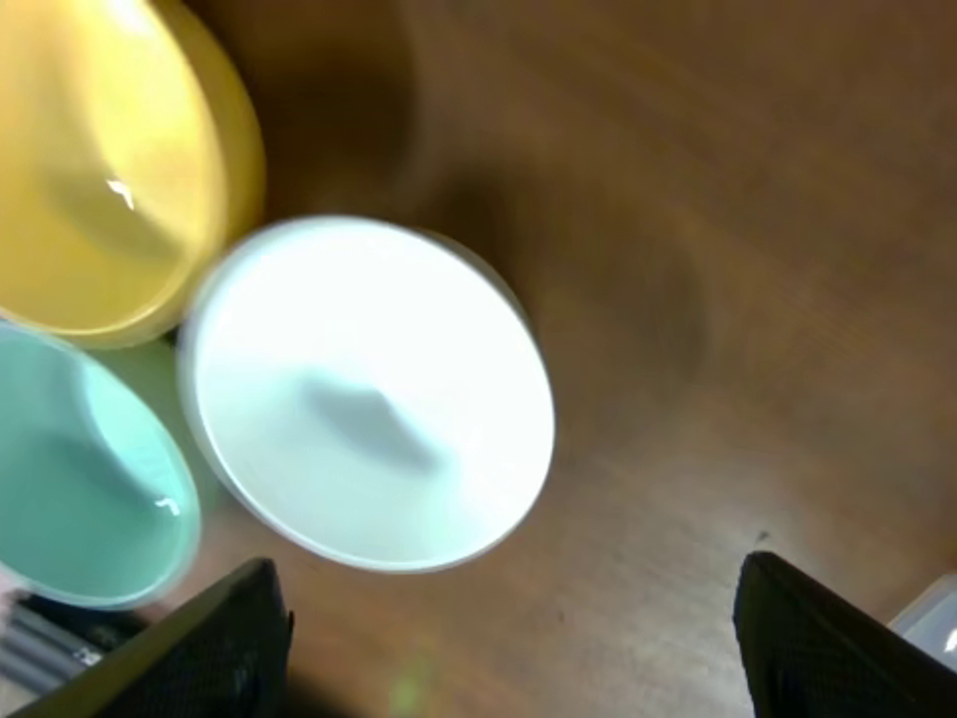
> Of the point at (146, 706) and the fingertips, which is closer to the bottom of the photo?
the point at (146, 706)
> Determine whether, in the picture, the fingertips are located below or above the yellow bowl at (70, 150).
below
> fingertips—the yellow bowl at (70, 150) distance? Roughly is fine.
24 cm
